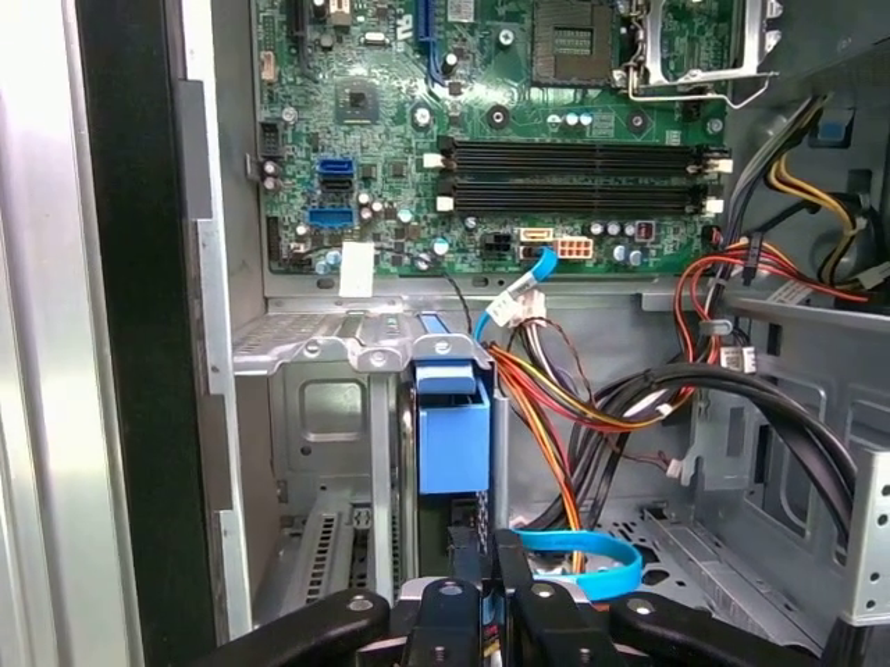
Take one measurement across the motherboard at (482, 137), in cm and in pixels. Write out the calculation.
Physical size ≈ 24.5 cm
Edge pixels: (257, 137), (722, 137)
Size in pixels = 722 - 257 = 465 px
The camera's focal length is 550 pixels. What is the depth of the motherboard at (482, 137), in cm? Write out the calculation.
Depth = focal length · physical size / size in pixels = 550 · 24.5 / 465 = 29.0 cm
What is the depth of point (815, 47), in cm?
24.6
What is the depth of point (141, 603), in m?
0.14
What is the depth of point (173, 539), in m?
0.14
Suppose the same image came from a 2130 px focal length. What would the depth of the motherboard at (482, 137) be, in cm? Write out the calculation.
Depth = focal length · physical size / size in pixels = 2130 · 24.5 / 465 = 112.2 cm
